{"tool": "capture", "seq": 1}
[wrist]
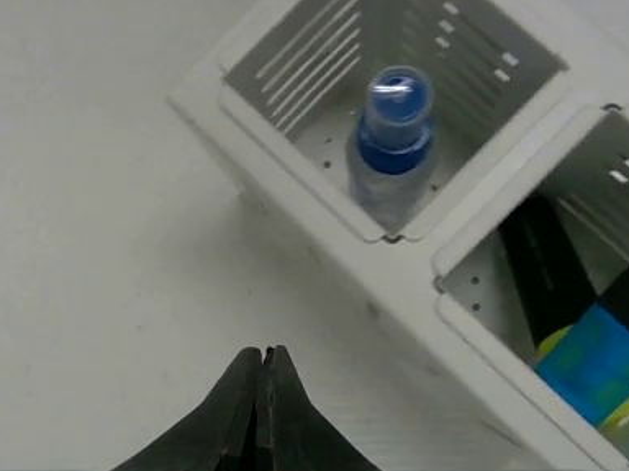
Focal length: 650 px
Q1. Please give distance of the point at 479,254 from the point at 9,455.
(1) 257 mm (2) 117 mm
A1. 1

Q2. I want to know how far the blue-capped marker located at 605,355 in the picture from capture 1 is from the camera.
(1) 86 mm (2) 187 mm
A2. 2

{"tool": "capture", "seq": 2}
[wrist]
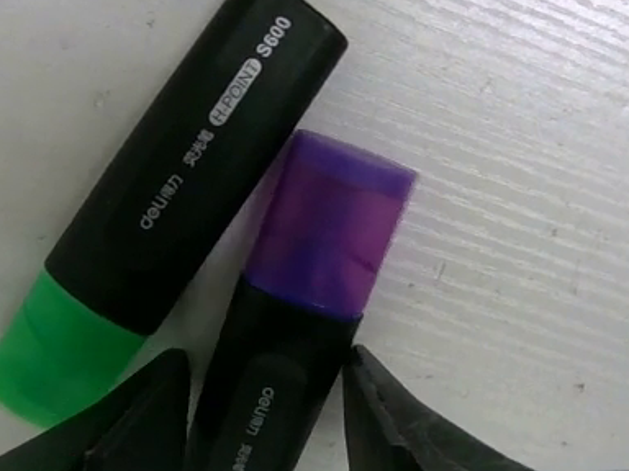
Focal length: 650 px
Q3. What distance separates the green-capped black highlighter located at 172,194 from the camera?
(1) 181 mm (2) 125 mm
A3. 2

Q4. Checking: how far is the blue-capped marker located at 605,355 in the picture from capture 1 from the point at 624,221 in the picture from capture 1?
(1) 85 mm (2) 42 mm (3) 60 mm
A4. 1

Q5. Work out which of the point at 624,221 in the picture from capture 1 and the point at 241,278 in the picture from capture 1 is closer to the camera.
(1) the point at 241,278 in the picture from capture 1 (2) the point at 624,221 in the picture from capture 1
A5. 2

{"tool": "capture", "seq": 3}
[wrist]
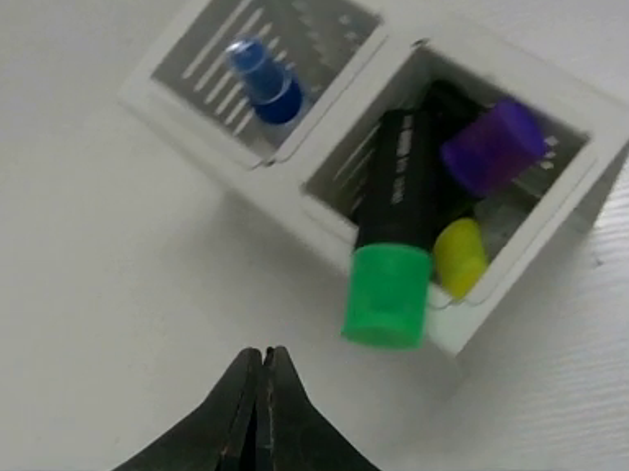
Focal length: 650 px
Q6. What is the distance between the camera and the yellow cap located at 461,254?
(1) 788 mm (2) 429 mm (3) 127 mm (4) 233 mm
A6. 4

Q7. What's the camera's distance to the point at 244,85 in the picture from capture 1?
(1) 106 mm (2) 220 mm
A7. 2

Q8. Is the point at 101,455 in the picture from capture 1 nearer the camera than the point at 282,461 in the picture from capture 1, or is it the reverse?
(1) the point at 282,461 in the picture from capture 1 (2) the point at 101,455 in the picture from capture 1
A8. 1

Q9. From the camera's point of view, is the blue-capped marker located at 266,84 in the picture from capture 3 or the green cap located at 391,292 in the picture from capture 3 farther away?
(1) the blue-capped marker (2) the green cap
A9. 1

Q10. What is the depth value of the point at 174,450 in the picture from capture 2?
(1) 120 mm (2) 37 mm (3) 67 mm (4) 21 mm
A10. 1

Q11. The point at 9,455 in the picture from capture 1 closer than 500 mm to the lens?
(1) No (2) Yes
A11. 2

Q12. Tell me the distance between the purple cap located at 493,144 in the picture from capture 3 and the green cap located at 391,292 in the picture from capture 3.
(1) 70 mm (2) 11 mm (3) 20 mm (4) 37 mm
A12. 1

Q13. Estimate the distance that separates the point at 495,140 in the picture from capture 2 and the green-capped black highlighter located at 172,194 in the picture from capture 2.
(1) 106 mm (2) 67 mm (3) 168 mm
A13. 2

